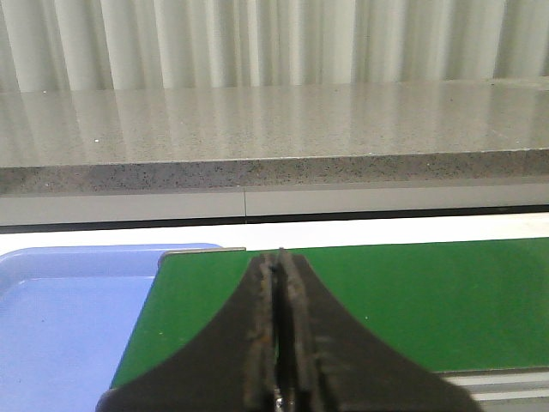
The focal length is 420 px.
Could you estimate how far the point at (502,176) is from the camera? Give it in centimeters. Just the number. 56.7
Tell me the distance between the point at (21,69) and the point at (155,304). Give it in centimeters. Just the number. 94.8
Given 30 centimetres, is the blue tray at (59,326) nearer the camera than that? no
